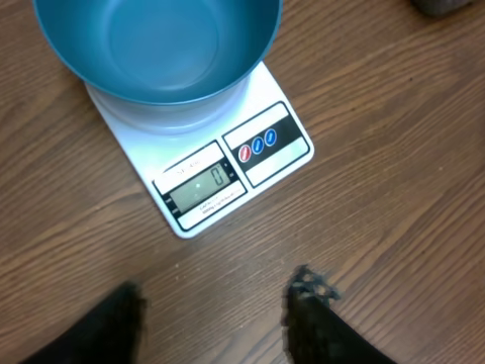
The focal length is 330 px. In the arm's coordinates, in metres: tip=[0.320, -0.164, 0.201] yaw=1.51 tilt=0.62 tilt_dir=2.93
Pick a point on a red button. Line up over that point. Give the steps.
Red button: at (244, 152)
Going straight down, the gripper lands at: (189, 255)
Offset right in the picture ≈ 0.045 m
Offset up in the picture ≈ 0.092 m
Picture right, in the arm's axes = (cos(yaw), sin(yaw)) = (cos(1.51), sin(1.51)) = (0.061, 0.998)
Picture up, in the arm's axes = (-sin(yaw), cos(yaw)) = (-0.998, 0.061)
Move = offset right × picture right + offset up × picture up = 0.045 × (0.061, 0.998) + 0.092 × (-0.998, 0.061) = (-0.089, 0.051) m
New position = tip + move = (0.320, -0.164) + (-0.089, 0.051) = (0.231, -0.113) m
Length of the move = √((-0.089)² + 0.051²) = 0.103 m
Already lined up (within 0.02 m)? 0.103 ≥ 0.02, so no
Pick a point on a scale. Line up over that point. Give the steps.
Scale: at (212, 150)
Going straight down, the gripper lands at: (189, 255)
Offset right in the picture ≈ 0.017 m
Offset up in the picture ≈ 0.092 m
Picture right, in the arm's axes = (cos(yaw), sin(yaw)) = (cos(1.51), sin(1.51)) = (0.061, 0.998)
Picture up, in the arm's axes = (-sin(yaw), cos(yaw)) = (-0.998, 0.061)
Move = offset right × picture right + offset up × picture up = 0.017 × (0.061, 0.998) + 0.092 × (-0.998, 0.061) = (-0.091, 0.023) m
New position = tip + move = (0.320, -0.164) + (-0.091, 0.023) = (0.229, -0.141) m
Length of the move = √((-0.091)² + 0.023²) = 0.094 m
Already lined up (within 0.02 m)? 0.094 ≥ 0.02, so no
